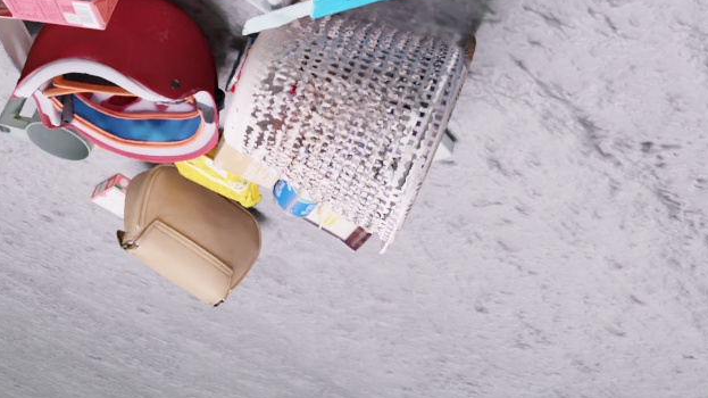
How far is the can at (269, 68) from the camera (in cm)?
113.2
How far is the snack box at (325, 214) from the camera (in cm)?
126.4
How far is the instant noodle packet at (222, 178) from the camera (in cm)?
133.6
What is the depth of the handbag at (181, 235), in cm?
144.1
